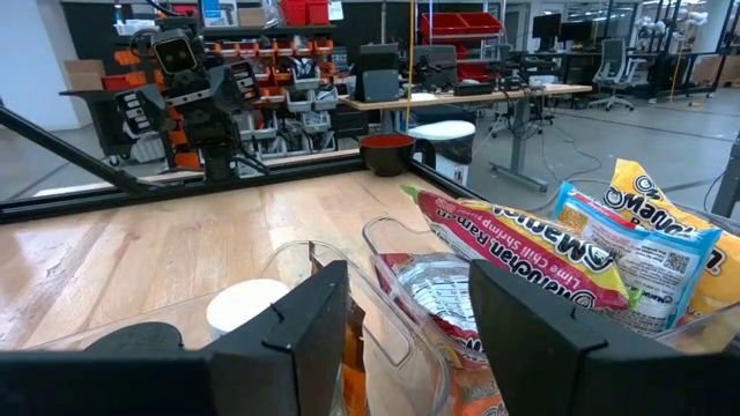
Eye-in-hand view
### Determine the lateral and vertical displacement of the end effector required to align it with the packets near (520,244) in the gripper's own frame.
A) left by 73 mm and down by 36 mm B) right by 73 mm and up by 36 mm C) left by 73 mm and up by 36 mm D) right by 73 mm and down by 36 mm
D) right by 73 mm and down by 36 mm

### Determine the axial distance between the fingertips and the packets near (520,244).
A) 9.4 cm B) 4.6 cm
A) 9.4 cm

